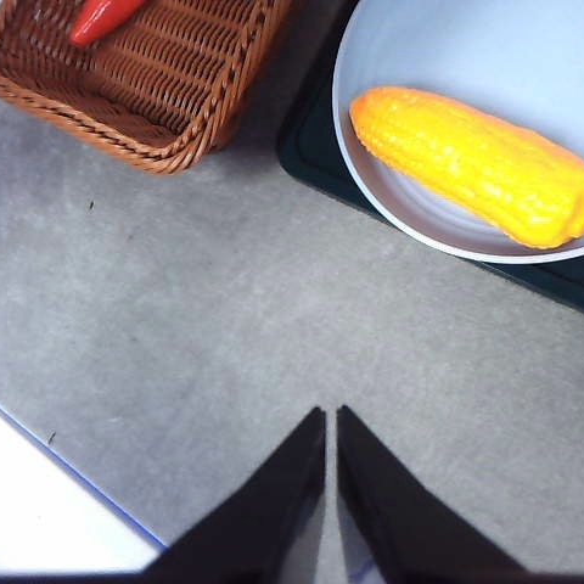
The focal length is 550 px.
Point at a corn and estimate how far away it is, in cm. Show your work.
Pixel: (511, 177)
Opposite edges: (450, 200), (498, 118)
Apparent size = √((498 − 450)² + (200 − 118)²) = 95 px
True size ≈ 4.6 cm
Depth = focal length × true size ÷ apparent size = 550 × 4.6 ÷ 95 = 26.6 cm
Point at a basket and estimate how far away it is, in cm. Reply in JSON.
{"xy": [155, 94], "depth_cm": 36.4}
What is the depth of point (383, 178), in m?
0.301
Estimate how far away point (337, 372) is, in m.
0.306
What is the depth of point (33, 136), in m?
0.411
